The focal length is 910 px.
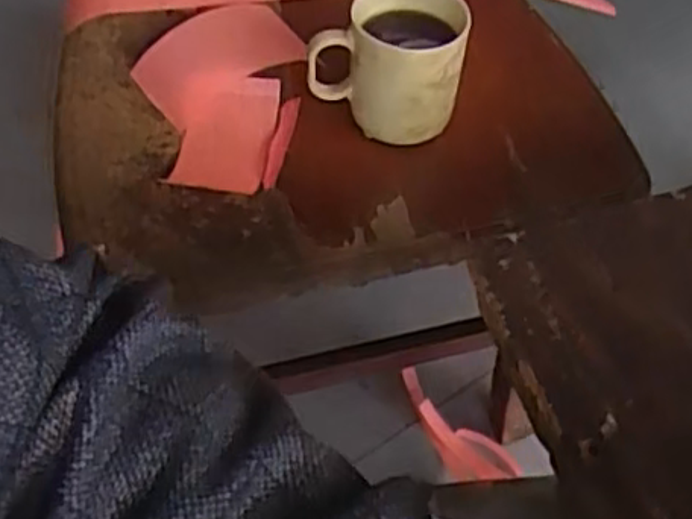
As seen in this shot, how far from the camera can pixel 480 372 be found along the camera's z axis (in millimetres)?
1078

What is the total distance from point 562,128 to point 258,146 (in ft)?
0.831

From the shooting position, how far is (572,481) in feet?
1.198

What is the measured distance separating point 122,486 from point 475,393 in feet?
2.710

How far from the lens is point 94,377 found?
0.297 meters

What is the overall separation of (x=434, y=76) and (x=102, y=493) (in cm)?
40.3

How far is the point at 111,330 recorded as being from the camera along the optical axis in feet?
1.009

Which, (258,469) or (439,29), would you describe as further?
(439,29)

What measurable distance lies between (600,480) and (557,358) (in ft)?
0.176

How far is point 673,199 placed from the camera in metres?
0.445

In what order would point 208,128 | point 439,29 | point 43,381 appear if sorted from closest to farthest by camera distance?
point 43,381
point 439,29
point 208,128

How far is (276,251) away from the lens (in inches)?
24.89

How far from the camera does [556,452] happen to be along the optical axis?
1.229 feet

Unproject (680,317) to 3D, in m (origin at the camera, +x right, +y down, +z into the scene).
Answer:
(0.148, 0.026, 0.399)

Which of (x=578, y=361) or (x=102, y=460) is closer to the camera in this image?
(x=102, y=460)

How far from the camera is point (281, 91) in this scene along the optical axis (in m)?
0.706

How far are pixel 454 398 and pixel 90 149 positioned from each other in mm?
551

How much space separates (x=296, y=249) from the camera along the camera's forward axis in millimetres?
630

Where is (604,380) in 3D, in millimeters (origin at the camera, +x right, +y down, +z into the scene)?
(110, 51, 385)

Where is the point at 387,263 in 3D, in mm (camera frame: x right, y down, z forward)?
(29, 2, 632)

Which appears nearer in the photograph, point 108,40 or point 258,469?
point 258,469

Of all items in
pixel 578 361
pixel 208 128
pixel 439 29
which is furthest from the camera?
pixel 208 128

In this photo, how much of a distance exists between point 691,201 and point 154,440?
0.286 metres
